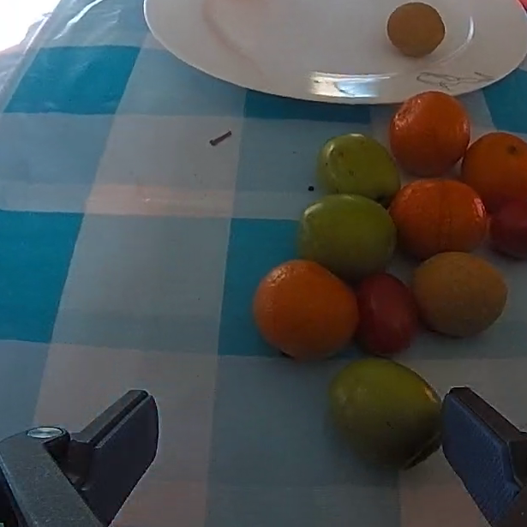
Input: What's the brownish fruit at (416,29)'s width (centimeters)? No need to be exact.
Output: Around 3 cm.
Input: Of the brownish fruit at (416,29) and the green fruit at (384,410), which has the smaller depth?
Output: The green fruit.
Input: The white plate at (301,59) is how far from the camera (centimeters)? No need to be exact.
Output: Around 30 cm.
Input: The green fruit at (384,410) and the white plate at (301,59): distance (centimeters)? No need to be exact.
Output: Around 19 cm.
